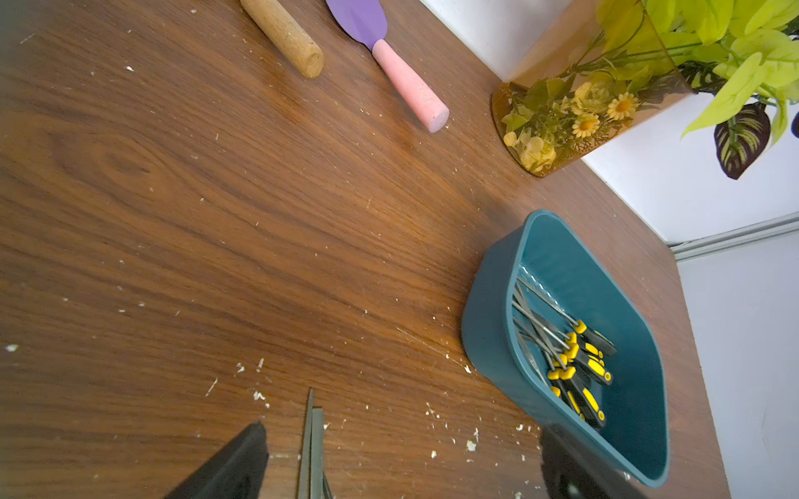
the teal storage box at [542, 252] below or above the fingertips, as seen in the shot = above
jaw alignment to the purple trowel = left by 4.3 cm / up by 17.8 cm
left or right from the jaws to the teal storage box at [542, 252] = right
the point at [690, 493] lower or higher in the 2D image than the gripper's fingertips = lower
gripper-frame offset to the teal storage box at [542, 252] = right by 16.0 cm / down by 3.7 cm / forward by 22.8 cm
